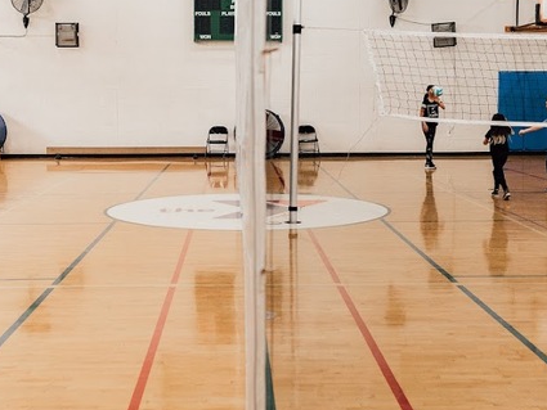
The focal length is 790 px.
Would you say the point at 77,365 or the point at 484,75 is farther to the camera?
the point at 484,75

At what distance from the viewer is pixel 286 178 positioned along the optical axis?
44.3 ft

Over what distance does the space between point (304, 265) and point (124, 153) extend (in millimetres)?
10774

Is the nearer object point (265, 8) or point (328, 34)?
point (265, 8)

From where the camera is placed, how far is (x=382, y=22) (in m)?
16.5

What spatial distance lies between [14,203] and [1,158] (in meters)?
6.85

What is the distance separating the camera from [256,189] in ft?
5.76

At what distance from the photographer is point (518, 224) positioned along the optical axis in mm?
8563

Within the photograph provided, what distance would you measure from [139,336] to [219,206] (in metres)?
5.28

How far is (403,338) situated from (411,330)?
158mm

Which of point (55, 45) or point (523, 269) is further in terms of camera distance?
point (55, 45)

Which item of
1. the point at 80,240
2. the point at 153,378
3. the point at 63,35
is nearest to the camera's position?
the point at 153,378

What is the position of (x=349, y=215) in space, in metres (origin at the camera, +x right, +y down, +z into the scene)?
(0.86, 0.11, 9.07)

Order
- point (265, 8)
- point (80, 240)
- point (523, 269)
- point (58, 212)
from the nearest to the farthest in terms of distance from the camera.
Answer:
point (265, 8) < point (523, 269) < point (80, 240) < point (58, 212)

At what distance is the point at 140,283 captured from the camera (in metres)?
5.81

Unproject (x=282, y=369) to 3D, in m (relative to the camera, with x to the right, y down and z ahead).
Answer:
(0.04, 0.84, 4.15)

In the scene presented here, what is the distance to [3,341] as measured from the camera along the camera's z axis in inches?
176

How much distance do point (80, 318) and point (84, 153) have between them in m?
12.1

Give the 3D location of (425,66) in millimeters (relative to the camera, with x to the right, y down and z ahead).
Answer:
(3180, -2922, 16567)

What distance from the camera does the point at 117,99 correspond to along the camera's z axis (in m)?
16.6

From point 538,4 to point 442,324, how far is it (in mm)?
11689

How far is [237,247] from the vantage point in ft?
23.4

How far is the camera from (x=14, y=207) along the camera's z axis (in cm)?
970
